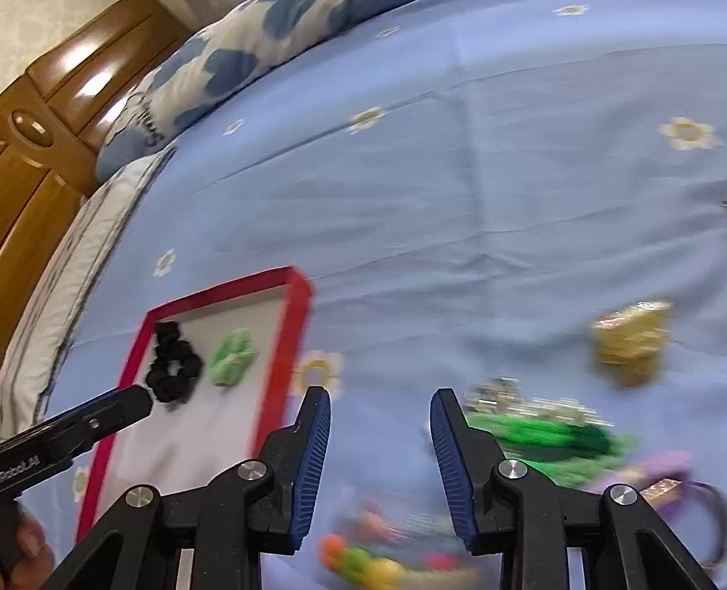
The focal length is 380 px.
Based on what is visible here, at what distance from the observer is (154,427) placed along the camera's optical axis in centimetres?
29.3

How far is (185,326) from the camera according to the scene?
35.1 cm

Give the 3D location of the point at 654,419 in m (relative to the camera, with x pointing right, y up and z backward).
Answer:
(0.132, -0.057, -0.131)

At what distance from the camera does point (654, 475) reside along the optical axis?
98 millimetres

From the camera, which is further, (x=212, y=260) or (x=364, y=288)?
(x=212, y=260)

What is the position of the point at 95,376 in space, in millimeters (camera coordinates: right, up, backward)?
(-357, -107, -409)

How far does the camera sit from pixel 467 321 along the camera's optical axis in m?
0.213

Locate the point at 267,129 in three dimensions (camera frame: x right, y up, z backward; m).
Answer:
(-0.148, 0.253, -0.532)

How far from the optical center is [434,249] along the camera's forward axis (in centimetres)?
25.4

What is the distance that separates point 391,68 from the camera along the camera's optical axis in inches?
17.84

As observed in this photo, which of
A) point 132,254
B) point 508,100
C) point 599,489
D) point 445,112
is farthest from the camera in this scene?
point 132,254

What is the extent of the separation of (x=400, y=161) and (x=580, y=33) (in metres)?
0.289

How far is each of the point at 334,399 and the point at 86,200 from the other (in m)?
1.143

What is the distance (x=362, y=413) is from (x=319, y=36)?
779 millimetres

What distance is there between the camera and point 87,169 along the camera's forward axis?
927mm

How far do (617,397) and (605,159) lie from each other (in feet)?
0.563

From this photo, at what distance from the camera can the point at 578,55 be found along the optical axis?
29.4 cm

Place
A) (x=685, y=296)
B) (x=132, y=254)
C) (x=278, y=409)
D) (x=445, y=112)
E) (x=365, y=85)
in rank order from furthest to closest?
(x=132, y=254)
(x=365, y=85)
(x=445, y=112)
(x=278, y=409)
(x=685, y=296)

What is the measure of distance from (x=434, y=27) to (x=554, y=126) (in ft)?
1.179

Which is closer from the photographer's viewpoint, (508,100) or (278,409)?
(278,409)

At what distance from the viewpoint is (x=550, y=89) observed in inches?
11.25

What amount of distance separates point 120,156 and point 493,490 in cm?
109.2

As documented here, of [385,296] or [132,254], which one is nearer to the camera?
[385,296]
